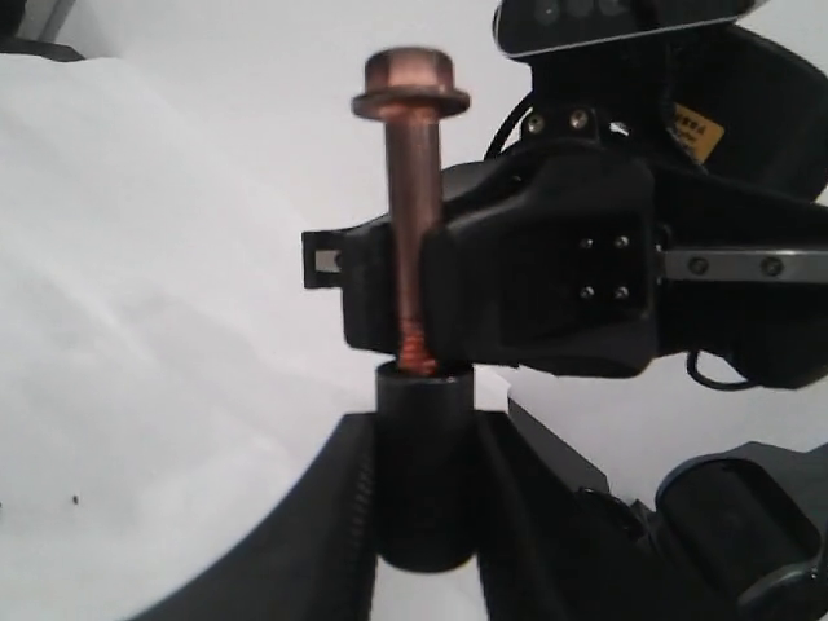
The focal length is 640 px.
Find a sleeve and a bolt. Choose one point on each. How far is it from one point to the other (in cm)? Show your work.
Sleeve: pixel (421, 519), depth: about 10.2 cm
Bolt: pixel (412, 220), depth: about 10.6 cm
Difference in the image plane: about 4.8 cm
Depth difference = 10.6 - 10.2 = 0.4 cm
Distance = sqrt(difference in the image plane^2 + depth difference^2) = sqrt(4.8^2 + 0.4^2) = 4.8 cm
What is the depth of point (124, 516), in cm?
28.6
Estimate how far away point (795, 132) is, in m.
0.157
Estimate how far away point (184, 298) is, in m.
0.452
